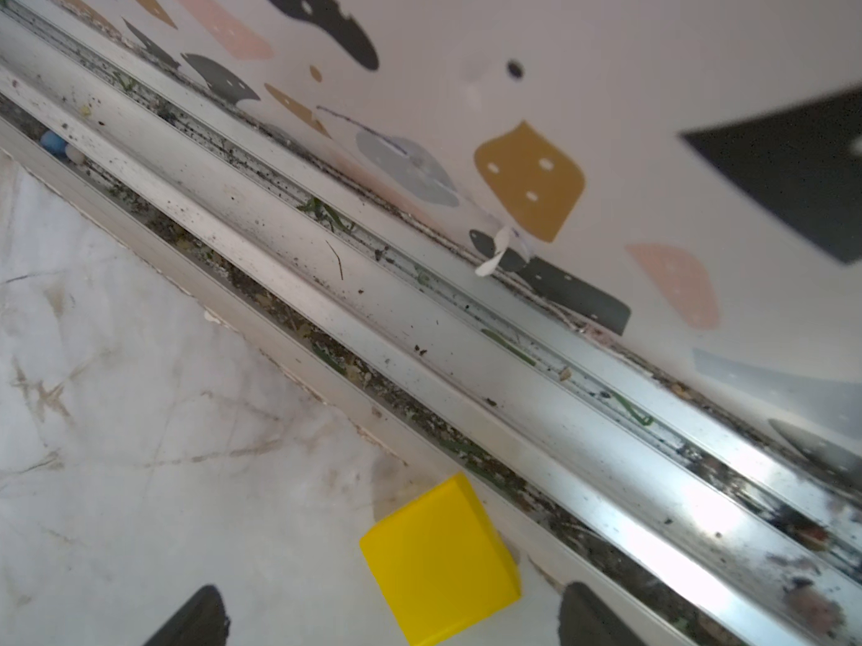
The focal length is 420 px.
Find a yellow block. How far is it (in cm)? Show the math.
Position in the image: (437, 556)
Endpoints: (384, 595), (496, 532)
Size in the image = √((496 − 384)² + (595 − 532)²) = 129 px
True size ≈ 3.2 cm
Depth = focal length × true size ÷ size in the image = 420 × 3.2 ÷ 129 = 10.4 cm
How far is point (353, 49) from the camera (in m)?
0.09
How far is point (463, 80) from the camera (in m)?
0.08
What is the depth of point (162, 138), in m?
0.20
